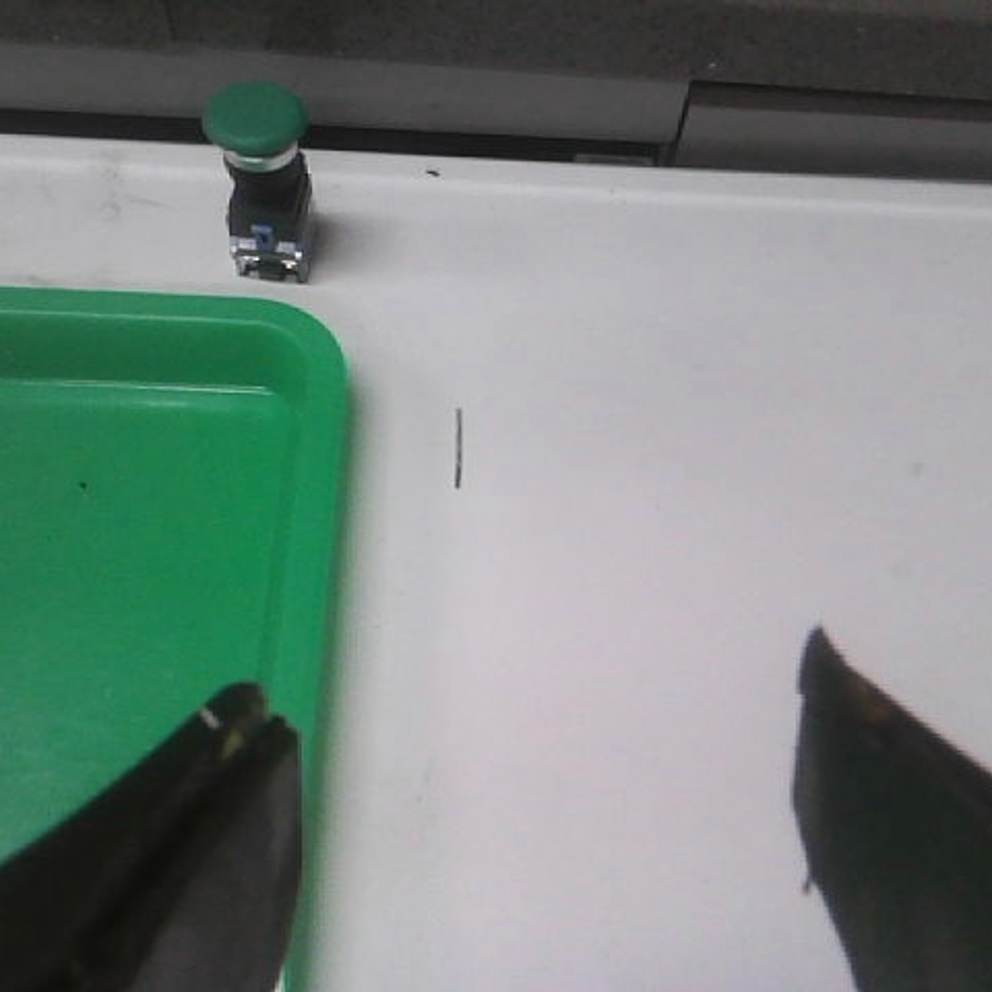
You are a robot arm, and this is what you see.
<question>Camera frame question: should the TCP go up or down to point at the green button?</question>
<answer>Up</answer>
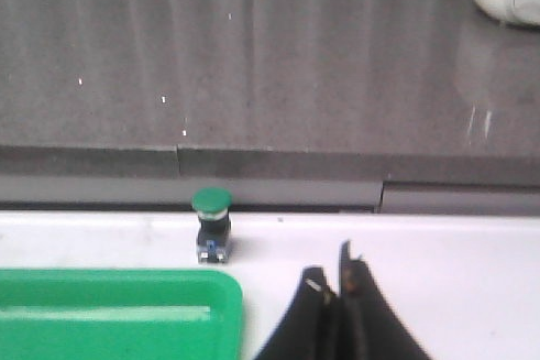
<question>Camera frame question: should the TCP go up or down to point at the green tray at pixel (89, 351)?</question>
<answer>Down</answer>
